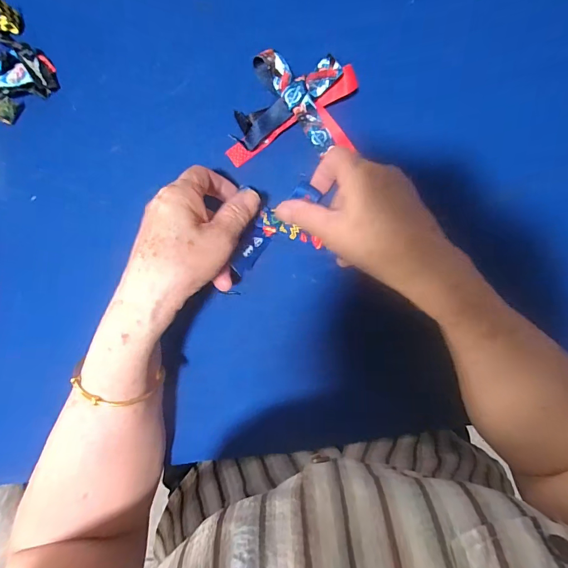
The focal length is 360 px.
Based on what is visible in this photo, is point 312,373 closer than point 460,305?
No

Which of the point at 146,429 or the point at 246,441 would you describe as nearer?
the point at 146,429

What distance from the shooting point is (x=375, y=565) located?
0.18 metres

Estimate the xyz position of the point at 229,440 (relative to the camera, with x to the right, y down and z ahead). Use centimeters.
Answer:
(-5.1, 14.7, 33.9)

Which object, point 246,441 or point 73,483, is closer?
point 73,483

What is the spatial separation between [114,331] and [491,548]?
24.7 cm

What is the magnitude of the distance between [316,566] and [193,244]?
203 millimetres

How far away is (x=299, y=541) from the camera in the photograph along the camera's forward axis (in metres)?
0.18

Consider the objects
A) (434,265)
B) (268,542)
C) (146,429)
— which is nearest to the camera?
(268,542)

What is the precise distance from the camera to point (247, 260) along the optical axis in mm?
338

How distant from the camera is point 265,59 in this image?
1.043 ft

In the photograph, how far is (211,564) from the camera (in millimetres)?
179

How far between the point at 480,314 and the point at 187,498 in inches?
12.28

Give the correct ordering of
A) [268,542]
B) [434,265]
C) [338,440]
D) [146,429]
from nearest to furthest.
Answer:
1. [268,542]
2. [434,265]
3. [146,429]
4. [338,440]

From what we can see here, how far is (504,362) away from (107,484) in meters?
0.31

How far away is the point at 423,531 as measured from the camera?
0.595 ft

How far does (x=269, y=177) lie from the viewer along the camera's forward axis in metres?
0.35

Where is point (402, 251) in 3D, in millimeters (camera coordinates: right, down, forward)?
(83, -23, 253)

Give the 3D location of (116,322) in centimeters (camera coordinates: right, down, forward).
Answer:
(-11.7, 2.7, 25.3)

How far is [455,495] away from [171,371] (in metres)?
0.24

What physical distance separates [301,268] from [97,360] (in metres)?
0.18

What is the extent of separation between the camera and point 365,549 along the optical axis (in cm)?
18.4

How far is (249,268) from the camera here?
340 mm
